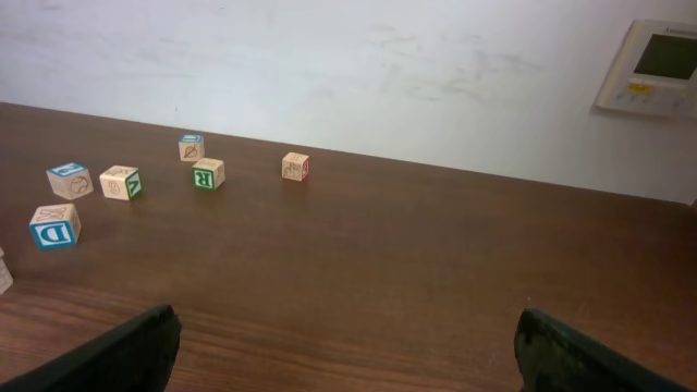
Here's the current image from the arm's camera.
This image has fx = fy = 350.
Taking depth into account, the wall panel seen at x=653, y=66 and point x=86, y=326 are 29.5 in apart.
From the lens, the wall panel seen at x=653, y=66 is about 20.1 in away.
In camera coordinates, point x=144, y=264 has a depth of 13.2 in.
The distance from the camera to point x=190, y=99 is 24.0 in.
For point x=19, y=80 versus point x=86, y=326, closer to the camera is point x=86, y=326.
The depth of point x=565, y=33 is 19.9 in.
